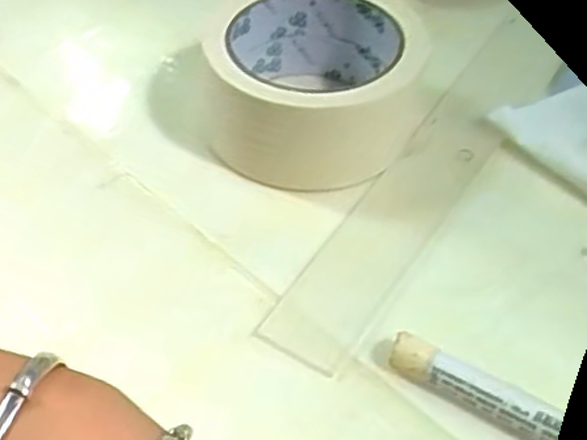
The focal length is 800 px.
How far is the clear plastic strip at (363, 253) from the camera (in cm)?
34.7
